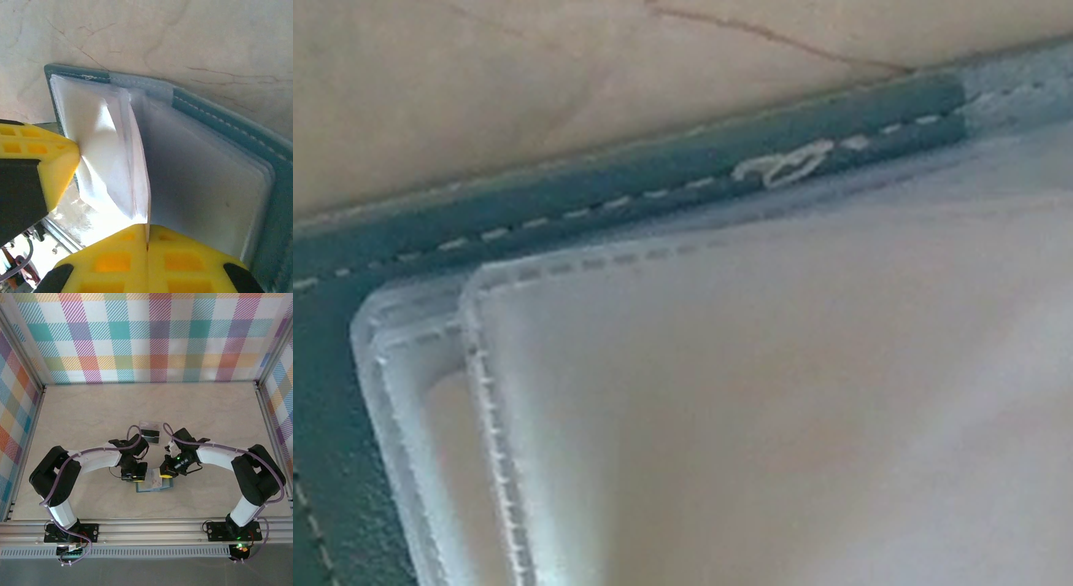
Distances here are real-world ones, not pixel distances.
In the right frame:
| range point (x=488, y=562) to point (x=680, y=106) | 4 cm |
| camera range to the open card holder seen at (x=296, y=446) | 8 cm |
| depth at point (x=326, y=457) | 8 cm |
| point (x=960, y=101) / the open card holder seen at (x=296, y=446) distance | 6 cm |
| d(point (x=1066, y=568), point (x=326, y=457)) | 7 cm |
